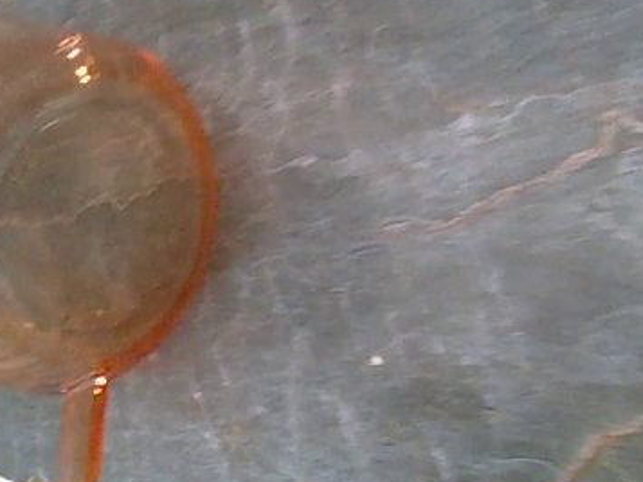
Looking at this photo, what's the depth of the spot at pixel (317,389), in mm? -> 184 millimeters
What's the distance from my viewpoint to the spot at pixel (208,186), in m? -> 0.201 meters
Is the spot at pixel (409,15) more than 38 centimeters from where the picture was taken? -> no
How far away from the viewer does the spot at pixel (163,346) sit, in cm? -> 20.1 centimeters
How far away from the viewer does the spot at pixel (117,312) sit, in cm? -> 19.6 centimeters
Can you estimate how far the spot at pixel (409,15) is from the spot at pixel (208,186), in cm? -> 7.2 centimeters
